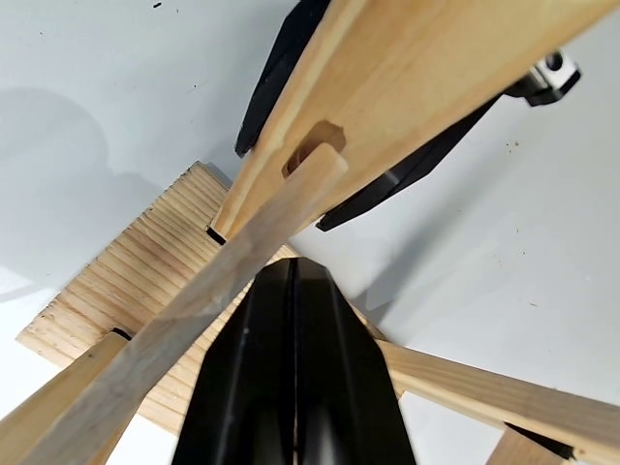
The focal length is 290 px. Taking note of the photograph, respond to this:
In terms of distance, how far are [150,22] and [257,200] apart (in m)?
0.166

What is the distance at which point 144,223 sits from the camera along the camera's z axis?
182 millimetres

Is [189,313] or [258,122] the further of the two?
[258,122]

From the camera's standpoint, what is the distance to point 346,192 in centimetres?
10.0

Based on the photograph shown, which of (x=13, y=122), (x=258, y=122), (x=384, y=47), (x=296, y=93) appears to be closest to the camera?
(x=384, y=47)

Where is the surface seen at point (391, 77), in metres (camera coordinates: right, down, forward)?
(0.019, -0.036, 0.062)

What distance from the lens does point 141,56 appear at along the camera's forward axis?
0.194m

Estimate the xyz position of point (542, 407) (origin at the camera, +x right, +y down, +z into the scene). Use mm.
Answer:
(101, 66, 122)

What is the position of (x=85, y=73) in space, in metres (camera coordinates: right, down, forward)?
(-0.134, -0.110, 0.182)

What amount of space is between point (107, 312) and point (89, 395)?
0.415 feet

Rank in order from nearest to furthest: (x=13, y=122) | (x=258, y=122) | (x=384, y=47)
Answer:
1. (x=384, y=47)
2. (x=258, y=122)
3. (x=13, y=122)

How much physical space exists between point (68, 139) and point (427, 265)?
0.298m

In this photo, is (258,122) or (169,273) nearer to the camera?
(258,122)

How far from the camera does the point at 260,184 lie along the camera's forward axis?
119 mm

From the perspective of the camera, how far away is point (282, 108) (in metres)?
0.086

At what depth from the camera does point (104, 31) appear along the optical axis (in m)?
0.185

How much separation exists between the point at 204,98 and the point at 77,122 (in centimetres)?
8.0

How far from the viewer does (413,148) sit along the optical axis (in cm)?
7.8

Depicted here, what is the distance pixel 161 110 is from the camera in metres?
0.198

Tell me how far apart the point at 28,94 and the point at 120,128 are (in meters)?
0.052

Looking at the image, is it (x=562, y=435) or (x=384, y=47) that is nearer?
(x=384, y=47)

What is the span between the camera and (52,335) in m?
0.170

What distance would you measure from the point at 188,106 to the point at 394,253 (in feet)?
0.675
